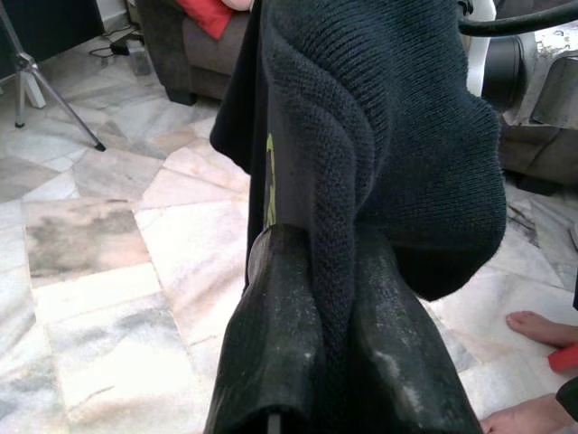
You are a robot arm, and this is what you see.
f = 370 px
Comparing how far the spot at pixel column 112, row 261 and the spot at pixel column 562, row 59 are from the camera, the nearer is the spot at pixel column 562, row 59.
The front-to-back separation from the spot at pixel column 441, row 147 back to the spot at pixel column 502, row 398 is 30.7 in.
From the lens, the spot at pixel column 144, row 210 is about 46.9 in away.
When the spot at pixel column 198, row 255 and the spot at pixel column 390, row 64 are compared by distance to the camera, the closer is the spot at pixel column 390, row 64.
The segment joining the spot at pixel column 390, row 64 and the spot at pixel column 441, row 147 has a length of 1.1 in.
